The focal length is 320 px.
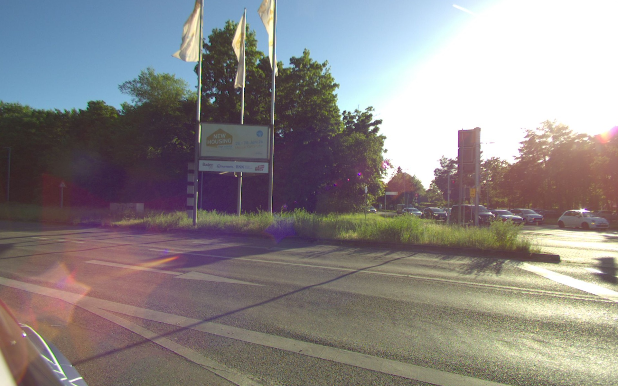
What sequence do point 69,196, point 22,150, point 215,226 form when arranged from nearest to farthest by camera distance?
point 215,226, point 69,196, point 22,150

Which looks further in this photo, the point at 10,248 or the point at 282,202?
the point at 282,202

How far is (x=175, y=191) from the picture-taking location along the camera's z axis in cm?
3564

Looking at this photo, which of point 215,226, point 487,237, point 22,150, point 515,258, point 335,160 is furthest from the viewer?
point 22,150

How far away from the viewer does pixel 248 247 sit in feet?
32.6

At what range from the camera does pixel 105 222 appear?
16526mm

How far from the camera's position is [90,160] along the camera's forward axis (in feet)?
134

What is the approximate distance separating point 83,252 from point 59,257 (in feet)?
2.76

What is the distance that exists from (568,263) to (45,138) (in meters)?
67.8

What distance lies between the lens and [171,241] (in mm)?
10878

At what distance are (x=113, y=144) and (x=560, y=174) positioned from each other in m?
79.1

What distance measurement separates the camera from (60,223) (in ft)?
54.8

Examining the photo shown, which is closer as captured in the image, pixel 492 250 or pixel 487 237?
pixel 492 250

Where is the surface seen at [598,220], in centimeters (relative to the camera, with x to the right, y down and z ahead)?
(2217, 208, 2418)

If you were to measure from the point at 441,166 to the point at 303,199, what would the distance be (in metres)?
54.2

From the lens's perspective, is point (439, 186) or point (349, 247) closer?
point (349, 247)

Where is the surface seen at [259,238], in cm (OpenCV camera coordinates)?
(-162, 164, 1158)

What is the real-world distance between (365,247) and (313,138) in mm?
22117

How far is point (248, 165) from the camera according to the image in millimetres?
14095

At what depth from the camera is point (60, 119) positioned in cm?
5840

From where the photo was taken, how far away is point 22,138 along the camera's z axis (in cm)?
4953

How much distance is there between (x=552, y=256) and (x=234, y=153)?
11463 millimetres

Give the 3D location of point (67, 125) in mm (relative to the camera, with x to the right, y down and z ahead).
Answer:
(-41903, -11422, 56914)
